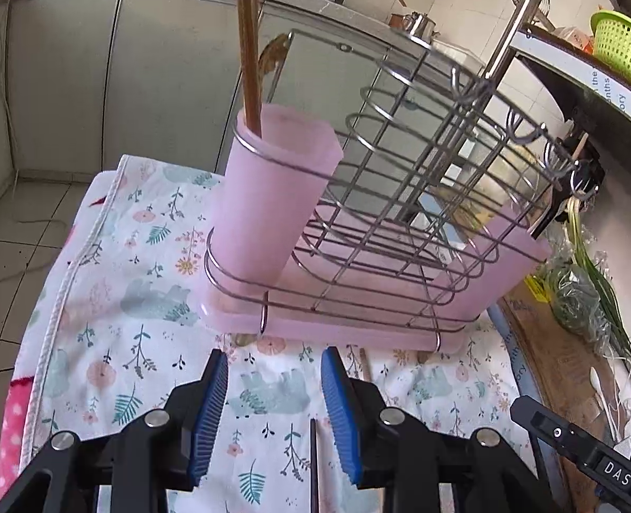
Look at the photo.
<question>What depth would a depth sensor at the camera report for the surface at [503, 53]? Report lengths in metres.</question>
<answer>approx. 0.448 m</answer>
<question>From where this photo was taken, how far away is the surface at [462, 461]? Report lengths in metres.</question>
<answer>approx. 0.065 m</answer>
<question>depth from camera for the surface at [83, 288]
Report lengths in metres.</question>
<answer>approx. 0.205 m</answer>
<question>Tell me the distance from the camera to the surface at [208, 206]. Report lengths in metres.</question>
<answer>approx. 0.335 m</answer>
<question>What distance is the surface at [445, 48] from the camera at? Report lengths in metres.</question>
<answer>approx. 0.982 m</answer>
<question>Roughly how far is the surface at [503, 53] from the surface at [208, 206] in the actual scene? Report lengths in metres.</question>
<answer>approx. 0.596 m</answer>
